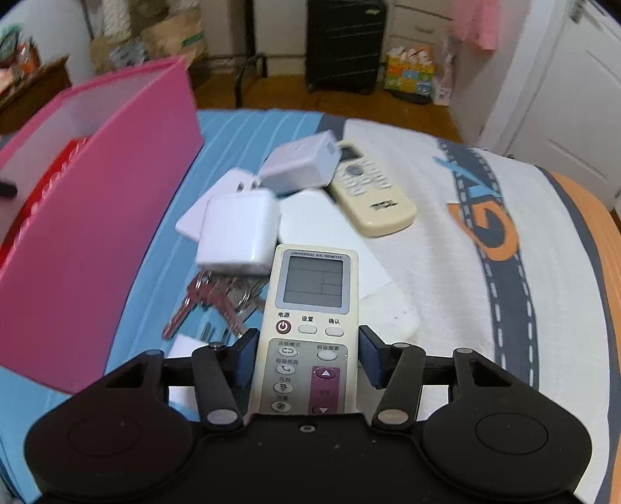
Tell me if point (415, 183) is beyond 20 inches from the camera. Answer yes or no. no
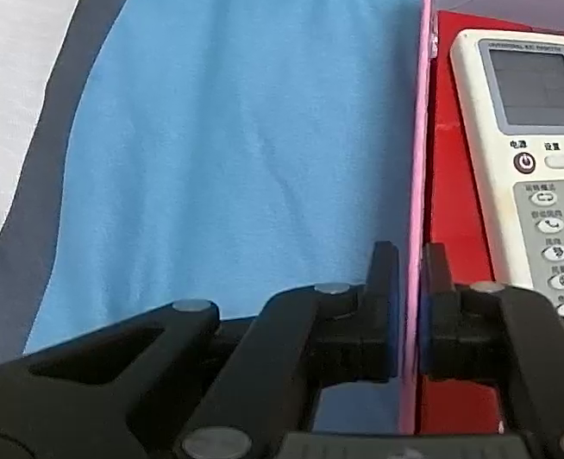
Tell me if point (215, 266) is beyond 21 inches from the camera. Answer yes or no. no
